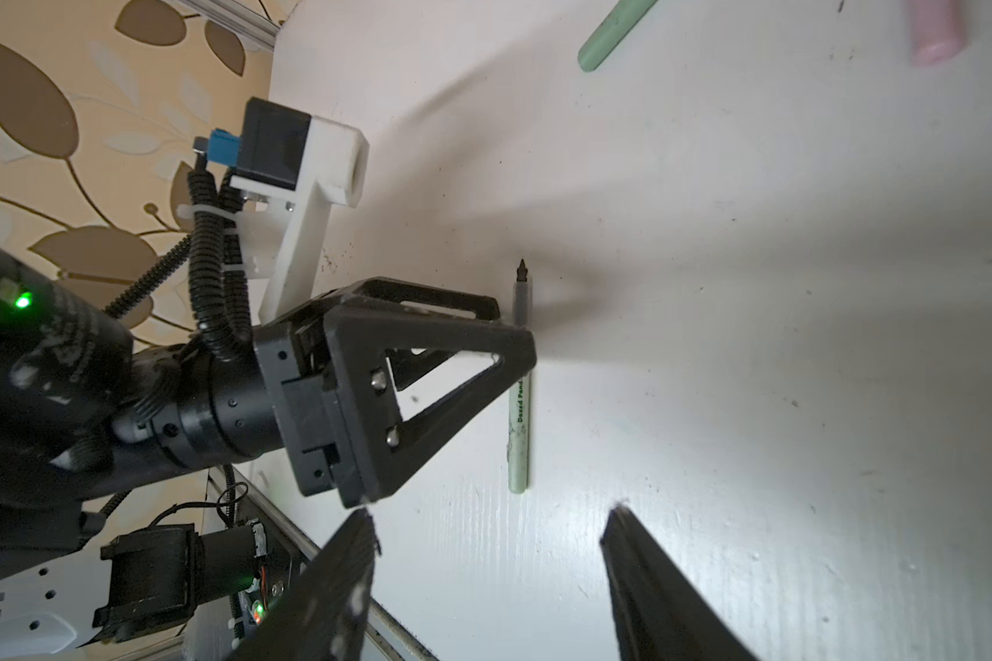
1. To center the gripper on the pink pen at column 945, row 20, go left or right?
Right.
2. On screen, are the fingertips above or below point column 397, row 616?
Above.
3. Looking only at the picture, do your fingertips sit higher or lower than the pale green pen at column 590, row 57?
Lower.
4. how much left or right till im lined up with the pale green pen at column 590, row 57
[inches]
2.3 inches to the right.
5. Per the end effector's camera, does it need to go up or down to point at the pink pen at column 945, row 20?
Up.
